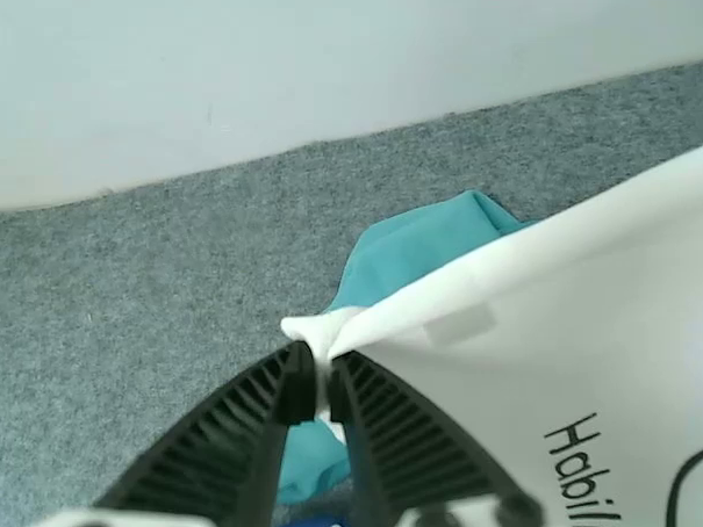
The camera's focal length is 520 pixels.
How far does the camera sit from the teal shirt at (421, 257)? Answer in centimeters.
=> 29.0cm, roughly.
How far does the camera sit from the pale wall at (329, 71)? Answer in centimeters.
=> 36.5cm, roughly.
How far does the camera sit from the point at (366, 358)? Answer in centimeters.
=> 12.5cm, roughly.
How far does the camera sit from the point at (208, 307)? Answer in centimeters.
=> 36.8cm, roughly.
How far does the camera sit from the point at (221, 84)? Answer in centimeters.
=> 36.9cm, roughly.
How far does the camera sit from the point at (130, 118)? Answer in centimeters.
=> 39.1cm, roughly.
